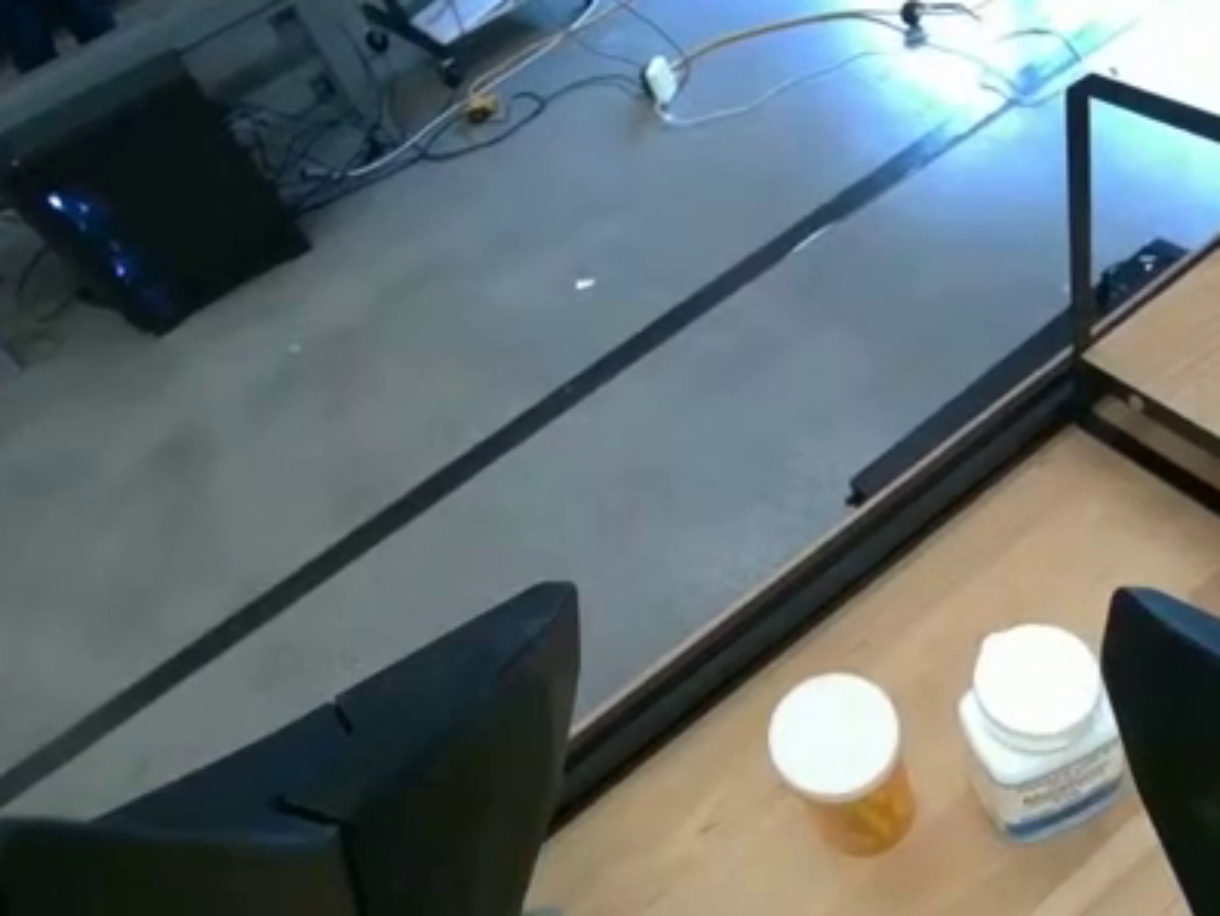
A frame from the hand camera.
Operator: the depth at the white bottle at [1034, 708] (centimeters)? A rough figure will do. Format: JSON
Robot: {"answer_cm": 31}
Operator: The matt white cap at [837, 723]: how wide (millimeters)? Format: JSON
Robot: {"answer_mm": 44}
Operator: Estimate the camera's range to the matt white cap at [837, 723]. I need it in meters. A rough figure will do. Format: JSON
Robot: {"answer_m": 0.34}
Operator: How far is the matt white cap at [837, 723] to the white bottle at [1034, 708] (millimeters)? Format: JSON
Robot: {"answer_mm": 67}
